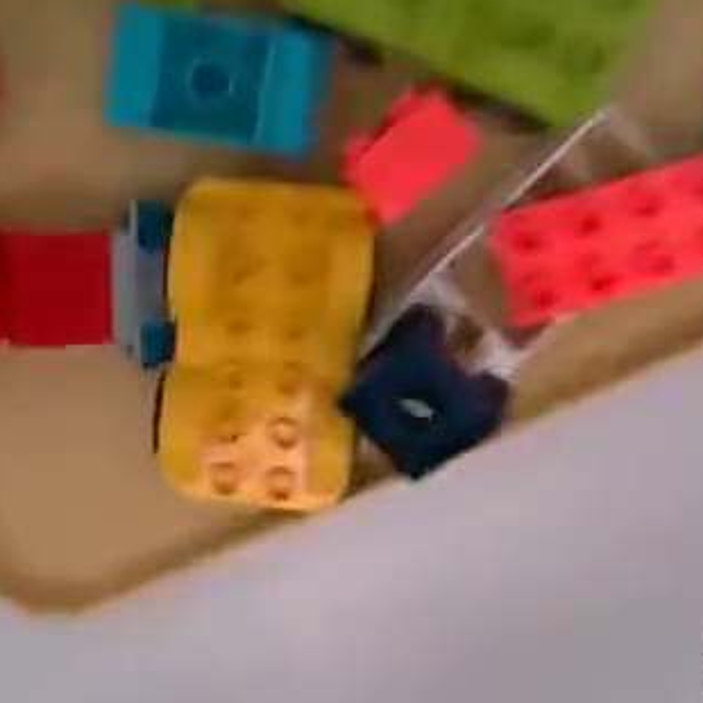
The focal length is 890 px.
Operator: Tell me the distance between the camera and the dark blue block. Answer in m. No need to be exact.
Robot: 0.24 m.
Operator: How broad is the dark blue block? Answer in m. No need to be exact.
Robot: 0.04 m.
